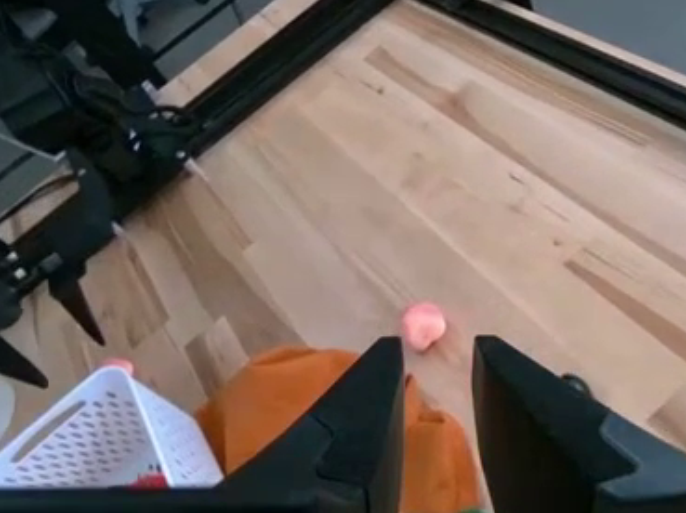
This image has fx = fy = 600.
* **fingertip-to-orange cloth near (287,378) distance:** 32 cm
